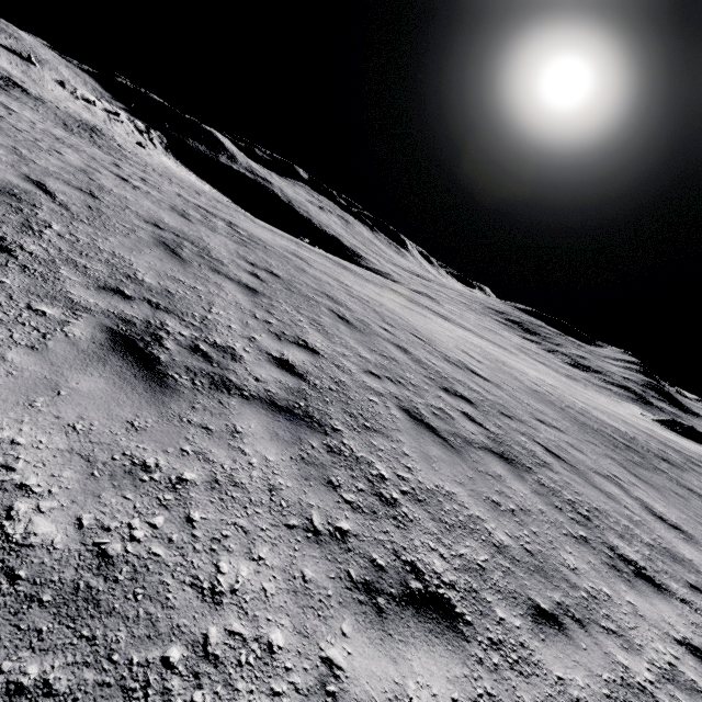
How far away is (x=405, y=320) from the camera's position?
1392cm

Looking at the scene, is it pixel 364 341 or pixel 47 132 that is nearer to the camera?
pixel 364 341

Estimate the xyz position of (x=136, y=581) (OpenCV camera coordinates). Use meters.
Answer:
(-1.16, 1.25, 1.90)

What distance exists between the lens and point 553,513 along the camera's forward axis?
5.14 m

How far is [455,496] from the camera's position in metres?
4.24

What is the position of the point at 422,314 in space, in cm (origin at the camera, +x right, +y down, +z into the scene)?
(903, -462, 4412)

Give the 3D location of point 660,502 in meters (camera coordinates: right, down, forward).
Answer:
(7.55, 3.70, 8.55)

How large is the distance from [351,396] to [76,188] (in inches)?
283

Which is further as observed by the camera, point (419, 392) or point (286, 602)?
point (419, 392)

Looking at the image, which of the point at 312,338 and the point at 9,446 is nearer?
the point at 9,446

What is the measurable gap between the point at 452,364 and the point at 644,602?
7070 mm

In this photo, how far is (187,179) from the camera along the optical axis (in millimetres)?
58344

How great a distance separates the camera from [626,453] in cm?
1197

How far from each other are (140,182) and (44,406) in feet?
39.4

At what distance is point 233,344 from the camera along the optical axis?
4.80 meters

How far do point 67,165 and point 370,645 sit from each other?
441 inches

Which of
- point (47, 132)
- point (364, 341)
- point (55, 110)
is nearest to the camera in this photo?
point (364, 341)

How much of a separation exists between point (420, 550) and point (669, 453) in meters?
20.7

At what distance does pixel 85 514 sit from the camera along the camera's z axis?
6.73ft

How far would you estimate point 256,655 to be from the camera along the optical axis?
188 cm

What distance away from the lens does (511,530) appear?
4.20 metres

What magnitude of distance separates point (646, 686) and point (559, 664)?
1.00 meters

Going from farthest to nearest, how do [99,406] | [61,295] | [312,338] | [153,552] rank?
1. [312,338]
2. [61,295]
3. [99,406]
4. [153,552]
